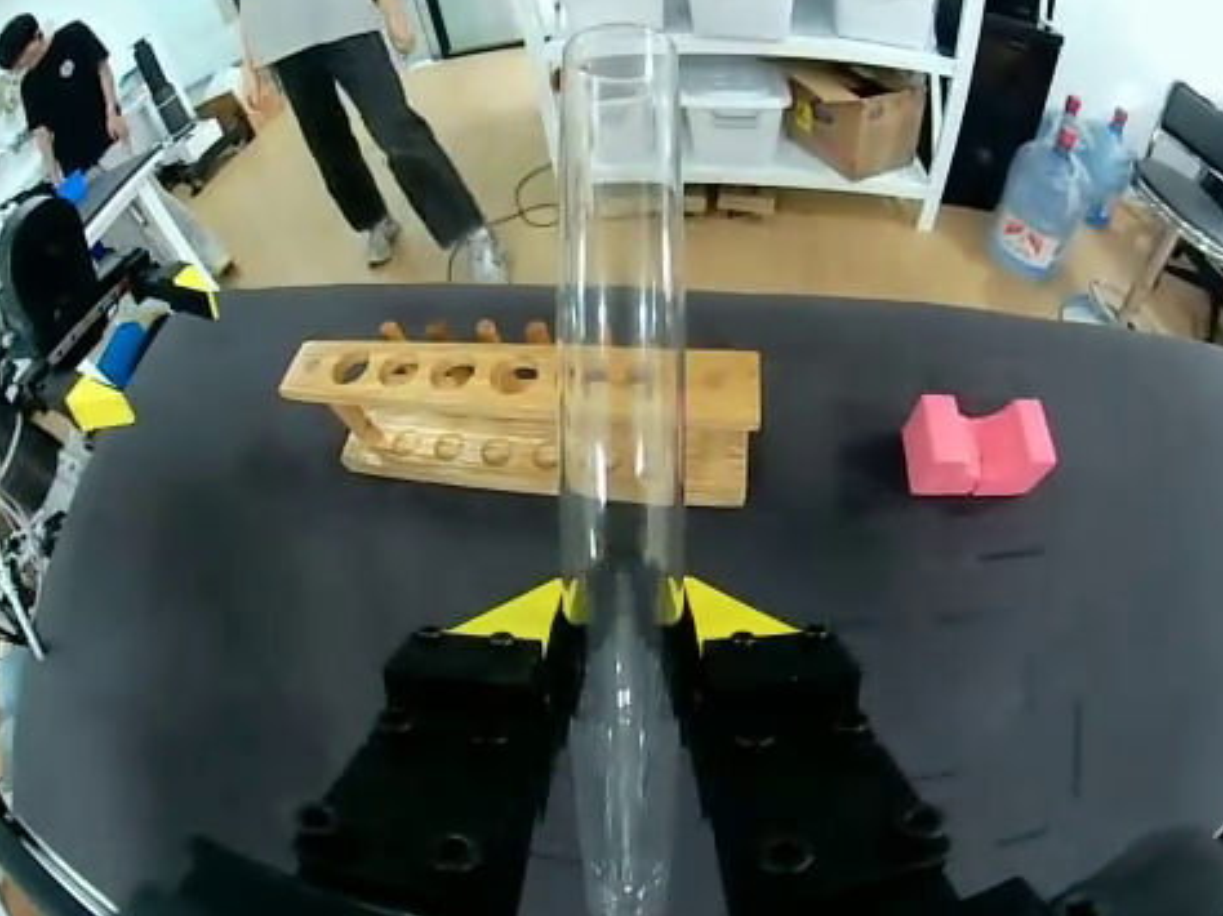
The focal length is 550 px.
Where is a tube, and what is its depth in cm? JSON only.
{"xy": [617, 122], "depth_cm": 9.6}
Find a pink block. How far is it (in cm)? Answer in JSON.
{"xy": [940, 450], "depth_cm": 24.2}
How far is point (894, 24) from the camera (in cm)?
103.7
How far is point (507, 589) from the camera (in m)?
0.26
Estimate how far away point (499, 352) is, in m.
0.24
